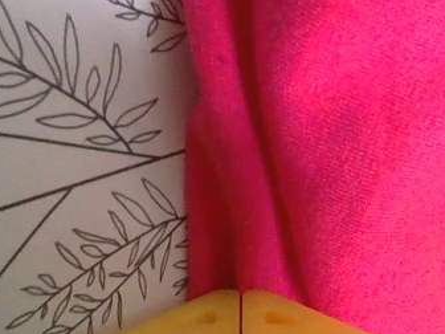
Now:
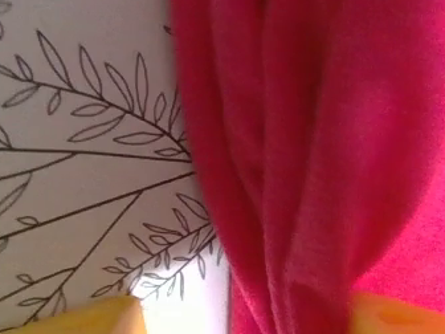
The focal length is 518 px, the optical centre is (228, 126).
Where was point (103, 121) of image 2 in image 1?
[24, 95]
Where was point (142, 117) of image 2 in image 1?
[72, 94]
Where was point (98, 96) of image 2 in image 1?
[18, 62]
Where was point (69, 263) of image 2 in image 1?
out of view
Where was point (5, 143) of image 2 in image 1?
out of view
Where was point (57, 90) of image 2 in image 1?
out of view
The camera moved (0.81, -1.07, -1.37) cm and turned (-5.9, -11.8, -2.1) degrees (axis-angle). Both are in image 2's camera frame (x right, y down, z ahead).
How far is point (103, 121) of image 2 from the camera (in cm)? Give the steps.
Match in image 1: (24, 95)
Lens distortion: small
Without the rotation = (24, 95) rotated by (5.9, 11.8, 2.1) degrees = (140, 39)
Disparity in y = 39 - 121 = -82 px
Pixels from centre = 39 - 126 = -87 px
Depth = (focal length · move down - pixels from centre · move ahead) / disparity = (518 · (-1.07) - (-87) · (-1.37)) / (-82) = (-554.26 - 119.19) / (-82) = -673.45 / (-82) = 8.2 cm
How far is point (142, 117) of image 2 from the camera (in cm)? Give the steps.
Match in image 1: (72, 94)
Lens distortion: small
Without the rotation = (72, 94) rotated by (5.9, 11.8, 2.1) degrees = (184, 38)
Disparity in y = 38 - 117 = -79 px
Pixels from centre = 38 - 126 = -88 px
Depth = (focal length · move down - pixels from centre · move ahead) / disparity = (518 · (-1.07) - (-88) · (-1.37)) / (-79) = (-554.26 - 120.56) / (-79) = -674.82 / (-79) = 8.5 cm
